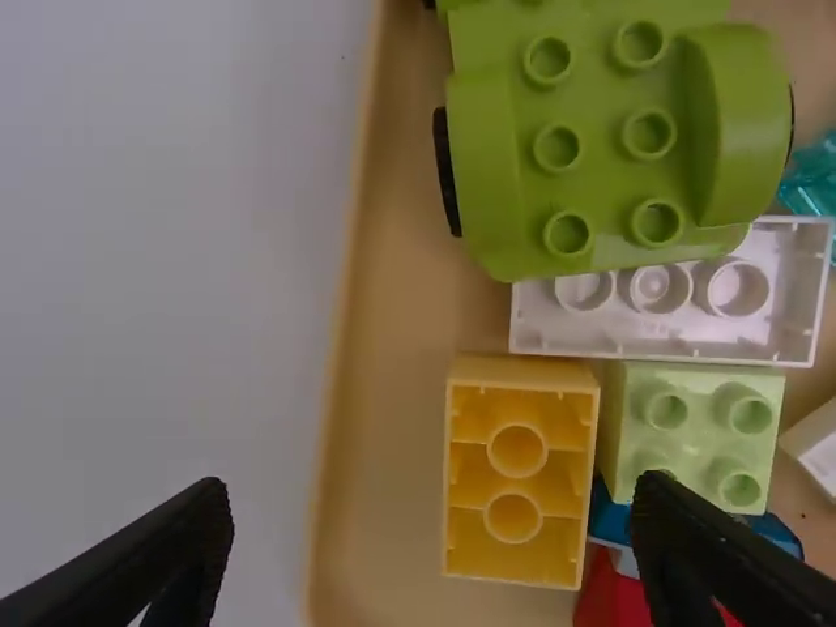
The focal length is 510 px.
If a spotlight sweeping sideways lit the pale green block @ x=695, y=436 first and then the hollow-side-up block @ x=516, y=470, which way was it moving, left or right? -> left
In the camera's view, should the gripper head left or right to get from the pale green block @ x=695, y=436 to the hollow-side-up block @ x=516, y=470? -> left
